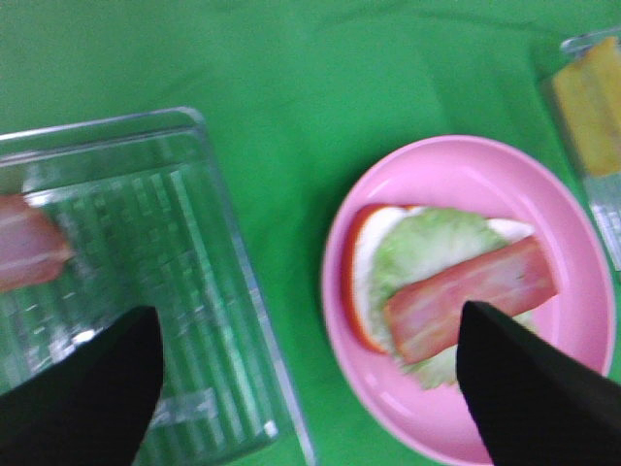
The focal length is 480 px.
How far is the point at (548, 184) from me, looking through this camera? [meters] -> About 0.334 m from the camera.
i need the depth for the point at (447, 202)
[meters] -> Its depth is about 0.333 m.
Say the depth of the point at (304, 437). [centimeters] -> It's about 23.8 cm away.
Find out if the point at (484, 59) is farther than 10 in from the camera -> yes
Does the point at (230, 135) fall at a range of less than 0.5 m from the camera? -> yes
